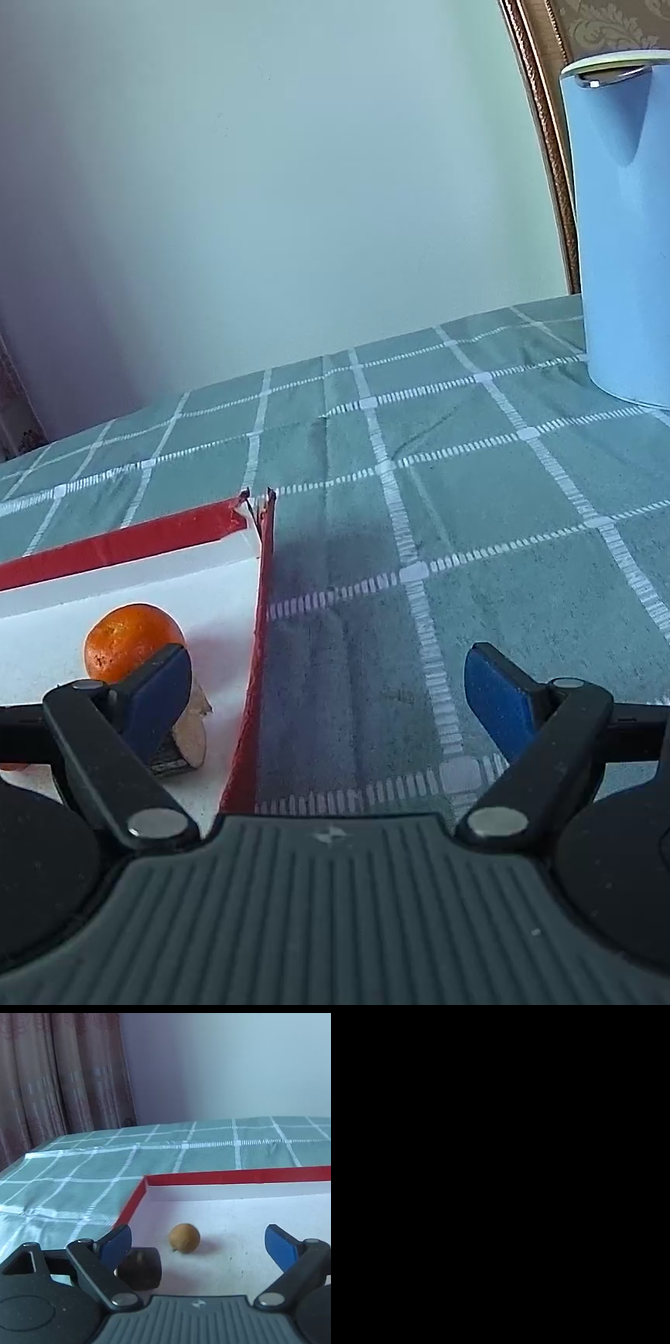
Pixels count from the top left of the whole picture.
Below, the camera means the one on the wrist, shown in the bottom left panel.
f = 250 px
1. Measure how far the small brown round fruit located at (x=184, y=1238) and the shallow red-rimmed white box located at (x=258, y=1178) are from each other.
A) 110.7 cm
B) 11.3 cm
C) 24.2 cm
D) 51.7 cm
B
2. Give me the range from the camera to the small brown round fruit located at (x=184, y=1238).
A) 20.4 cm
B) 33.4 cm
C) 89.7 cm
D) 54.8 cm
A
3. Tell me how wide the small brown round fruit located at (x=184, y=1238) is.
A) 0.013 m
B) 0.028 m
B
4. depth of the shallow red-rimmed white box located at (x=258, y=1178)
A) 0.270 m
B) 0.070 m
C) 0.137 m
A
